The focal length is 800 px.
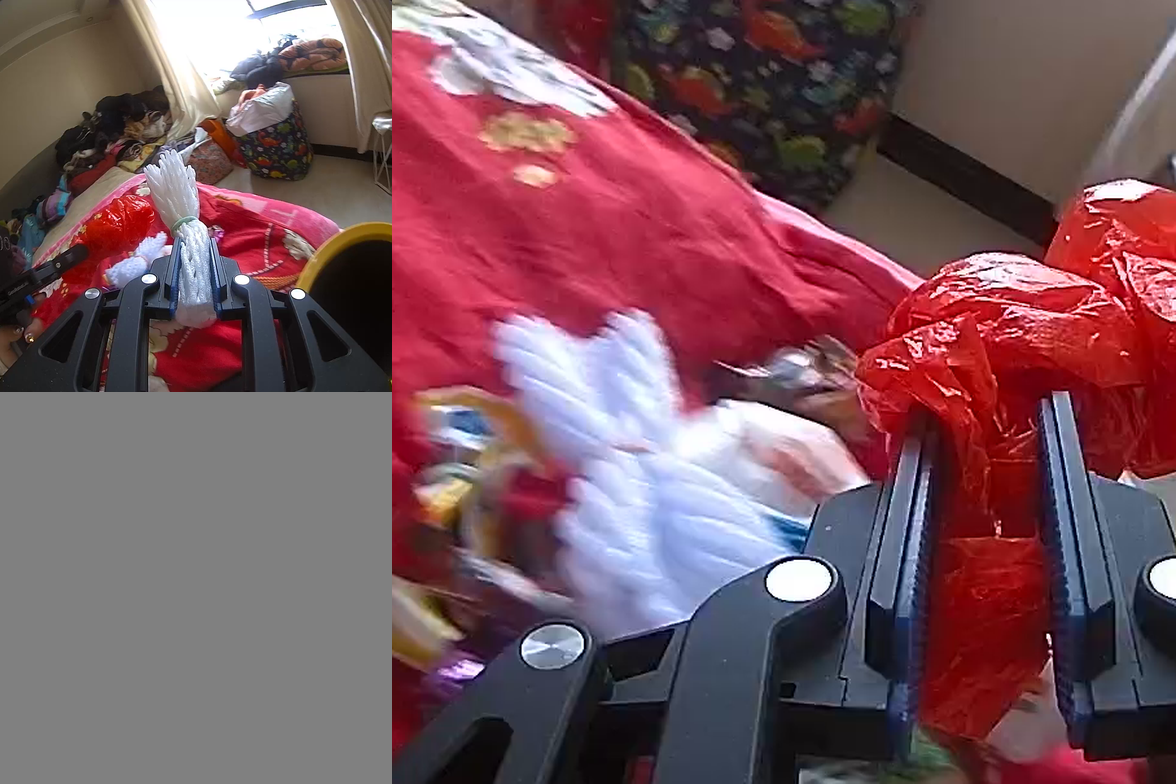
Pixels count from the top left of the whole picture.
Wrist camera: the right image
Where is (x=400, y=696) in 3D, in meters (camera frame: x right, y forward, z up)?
(-0.106, 0.187, -0.084)

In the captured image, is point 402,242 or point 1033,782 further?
point 402,242

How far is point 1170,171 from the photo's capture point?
4.025 ft

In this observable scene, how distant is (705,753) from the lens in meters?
0.062

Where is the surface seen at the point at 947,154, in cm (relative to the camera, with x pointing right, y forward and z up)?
(32.7, 154.9, 48.2)

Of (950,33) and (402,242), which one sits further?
(950,33)

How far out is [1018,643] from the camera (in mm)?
102

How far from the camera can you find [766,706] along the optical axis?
67mm

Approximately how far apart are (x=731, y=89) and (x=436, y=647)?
1106mm

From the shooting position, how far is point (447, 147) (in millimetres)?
354

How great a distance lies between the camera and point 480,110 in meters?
0.384

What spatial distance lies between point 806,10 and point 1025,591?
109.7 centimetres

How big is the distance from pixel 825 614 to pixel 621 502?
0.407ft

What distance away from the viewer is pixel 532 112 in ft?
1.272

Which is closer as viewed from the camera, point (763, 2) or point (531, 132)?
point (531, 132)

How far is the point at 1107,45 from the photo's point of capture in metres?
1.286

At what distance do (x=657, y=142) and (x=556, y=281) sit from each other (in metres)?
0.122
